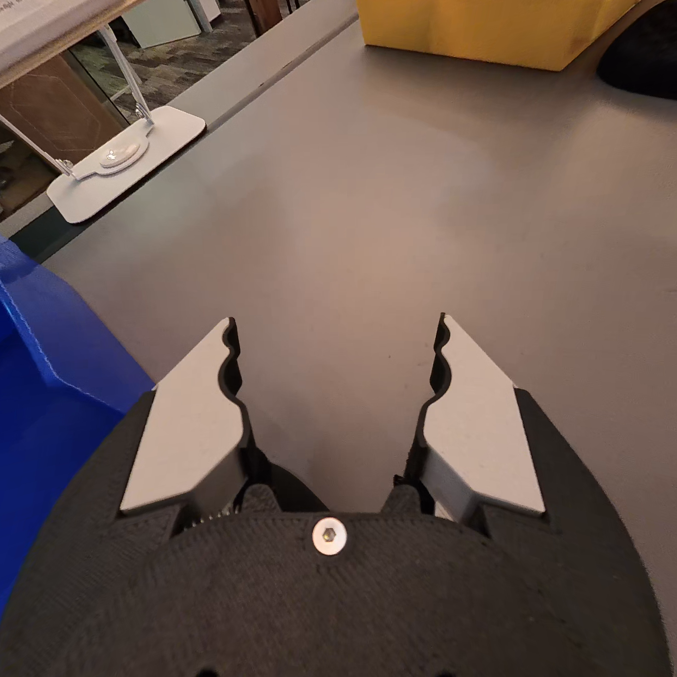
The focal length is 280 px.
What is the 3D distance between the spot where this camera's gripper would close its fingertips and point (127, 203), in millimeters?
363

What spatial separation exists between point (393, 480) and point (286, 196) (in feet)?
0.877

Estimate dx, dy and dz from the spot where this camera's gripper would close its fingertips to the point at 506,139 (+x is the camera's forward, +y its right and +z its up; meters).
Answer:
(0.093, 0.146, 0.158)

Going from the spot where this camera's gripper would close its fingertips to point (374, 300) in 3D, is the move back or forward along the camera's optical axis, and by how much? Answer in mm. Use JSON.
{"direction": "forward", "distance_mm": 53}

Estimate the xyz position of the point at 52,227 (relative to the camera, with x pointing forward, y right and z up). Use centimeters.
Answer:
(37.2, -37.5, 14.6)

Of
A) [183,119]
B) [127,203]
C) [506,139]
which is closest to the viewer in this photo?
[506,139]

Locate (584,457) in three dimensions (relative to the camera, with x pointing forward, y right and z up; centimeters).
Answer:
(13.7, 11.9, -5.7)

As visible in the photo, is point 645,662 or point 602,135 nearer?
point 645,662

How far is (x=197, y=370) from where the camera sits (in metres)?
0.095

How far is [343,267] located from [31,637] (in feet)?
0.706

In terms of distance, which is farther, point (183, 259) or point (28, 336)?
point (183, 259)

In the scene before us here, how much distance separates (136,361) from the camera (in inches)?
9.14

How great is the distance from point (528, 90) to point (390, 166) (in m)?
0.149

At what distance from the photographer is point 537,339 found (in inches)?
6.57

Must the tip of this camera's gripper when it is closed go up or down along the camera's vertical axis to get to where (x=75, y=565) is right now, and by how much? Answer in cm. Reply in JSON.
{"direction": "down", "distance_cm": 5.5}

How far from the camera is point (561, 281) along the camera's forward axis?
0.179 m

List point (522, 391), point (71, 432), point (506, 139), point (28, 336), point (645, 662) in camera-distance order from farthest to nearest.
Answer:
point (506, 139)
point (71, 432)
point (28, 336)
point (522, 391)
point (645, 662)

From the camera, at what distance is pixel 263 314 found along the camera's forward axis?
22.4cm

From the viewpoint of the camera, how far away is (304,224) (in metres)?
0.259

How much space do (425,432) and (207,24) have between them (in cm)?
458.3

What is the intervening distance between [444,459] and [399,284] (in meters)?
0.157

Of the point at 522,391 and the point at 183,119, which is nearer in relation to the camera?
the point at 522,391

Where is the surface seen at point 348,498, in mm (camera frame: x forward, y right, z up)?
(154, 6, -86)

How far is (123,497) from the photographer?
6.0 cm

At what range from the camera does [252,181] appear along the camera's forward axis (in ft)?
1.015

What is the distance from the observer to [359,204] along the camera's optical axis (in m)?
0.253

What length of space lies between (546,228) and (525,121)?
5.01 inches
